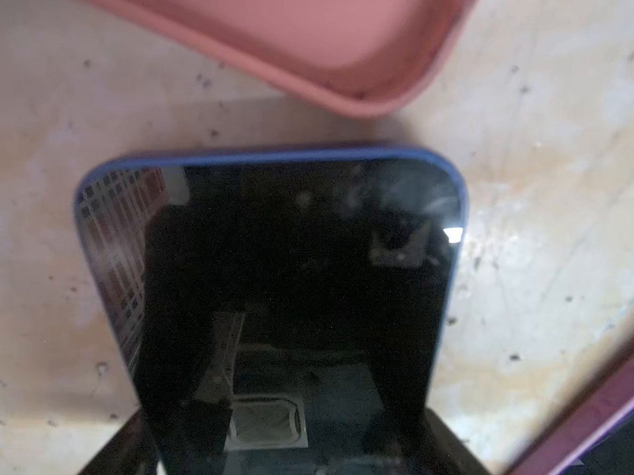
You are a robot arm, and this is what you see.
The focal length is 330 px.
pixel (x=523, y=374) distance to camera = 98 mm
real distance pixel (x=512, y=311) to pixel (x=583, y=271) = 17 mm
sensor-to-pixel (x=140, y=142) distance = 62 mm
